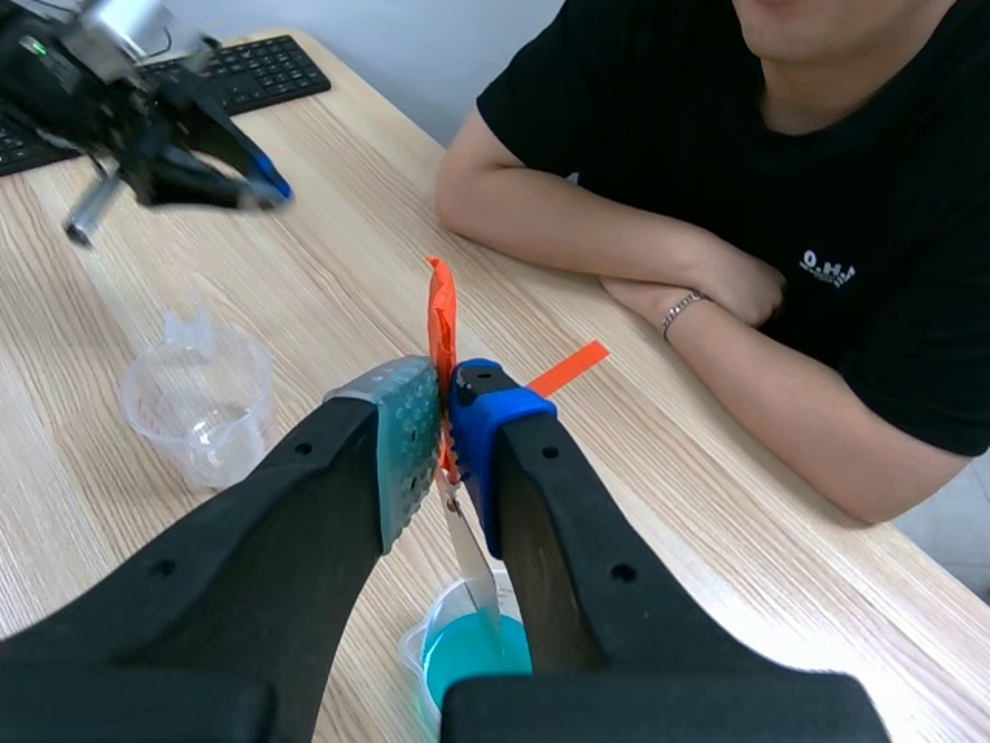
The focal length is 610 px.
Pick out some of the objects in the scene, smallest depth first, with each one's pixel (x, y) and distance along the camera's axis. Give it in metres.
clear plastic cup: [201, 397]; 0.487 m
orange strip: [557, 376]; 0.546 m
black keyboard: [251, 76]; 0.735 m

